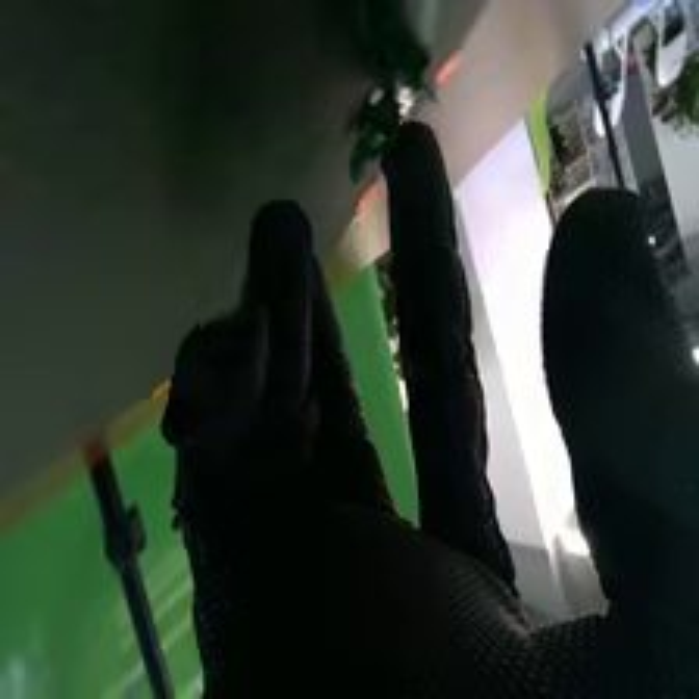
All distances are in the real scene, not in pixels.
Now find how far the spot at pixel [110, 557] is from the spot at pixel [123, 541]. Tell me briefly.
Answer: Roughly 1.6 cm.
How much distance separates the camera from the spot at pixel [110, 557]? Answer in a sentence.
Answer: I'd say 37.8 cm.
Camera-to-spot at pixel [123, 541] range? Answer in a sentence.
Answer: That's 38.0 cm.
